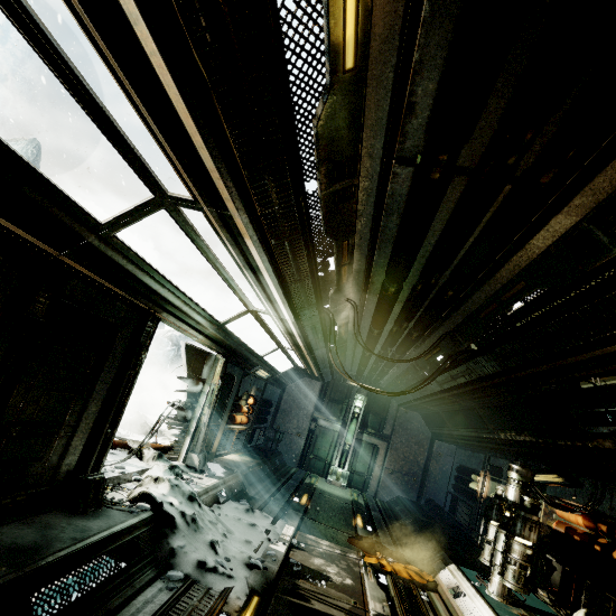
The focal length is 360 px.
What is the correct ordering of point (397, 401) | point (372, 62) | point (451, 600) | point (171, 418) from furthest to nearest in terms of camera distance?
point (397, 401) → point (171, 418) → point (451, 600) → point (372, 62)

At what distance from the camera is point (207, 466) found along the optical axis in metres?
8.25

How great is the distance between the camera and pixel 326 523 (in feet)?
29.6

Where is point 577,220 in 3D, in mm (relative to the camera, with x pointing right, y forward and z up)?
(2217, 3133, 716)

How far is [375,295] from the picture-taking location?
267 inches

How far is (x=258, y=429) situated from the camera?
48.4 ft

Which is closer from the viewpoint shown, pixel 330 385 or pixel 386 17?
pixel 386 17

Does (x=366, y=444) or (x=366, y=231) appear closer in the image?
(x=366, y=231)

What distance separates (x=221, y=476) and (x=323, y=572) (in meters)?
3.28

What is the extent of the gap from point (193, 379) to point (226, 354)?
0.98 metres

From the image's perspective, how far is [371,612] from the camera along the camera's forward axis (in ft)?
17.0

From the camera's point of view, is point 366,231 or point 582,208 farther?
point 366,231

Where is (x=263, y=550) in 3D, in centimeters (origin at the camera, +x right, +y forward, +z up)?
(-78, 607, -430)

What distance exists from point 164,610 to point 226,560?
1539 millimetres

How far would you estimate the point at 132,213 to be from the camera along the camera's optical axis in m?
3.50

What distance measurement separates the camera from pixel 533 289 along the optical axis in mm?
4081

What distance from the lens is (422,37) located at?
7.90 feet

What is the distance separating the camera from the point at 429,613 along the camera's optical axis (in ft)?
19.5

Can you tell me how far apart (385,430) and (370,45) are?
15.8m

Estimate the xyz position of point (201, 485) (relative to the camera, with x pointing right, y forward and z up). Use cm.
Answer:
(-219, 704, -364)

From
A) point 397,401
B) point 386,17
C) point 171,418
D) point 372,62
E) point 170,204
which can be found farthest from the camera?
point 397,401

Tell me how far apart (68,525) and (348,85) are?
17.0 ft

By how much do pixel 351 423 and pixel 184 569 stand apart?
1203 centimetres
